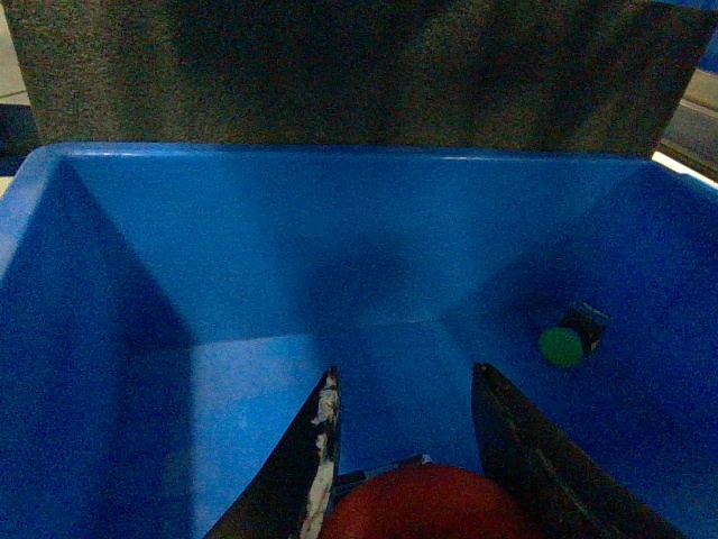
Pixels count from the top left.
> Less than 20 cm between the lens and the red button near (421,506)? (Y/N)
Y
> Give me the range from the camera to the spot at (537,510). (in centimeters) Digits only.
7.4
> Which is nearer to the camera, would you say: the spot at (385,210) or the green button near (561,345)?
spot at (385,210)
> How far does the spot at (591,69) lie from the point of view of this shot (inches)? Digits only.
13.6
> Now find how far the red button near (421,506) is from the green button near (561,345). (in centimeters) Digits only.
37.2
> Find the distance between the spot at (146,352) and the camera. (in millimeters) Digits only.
354
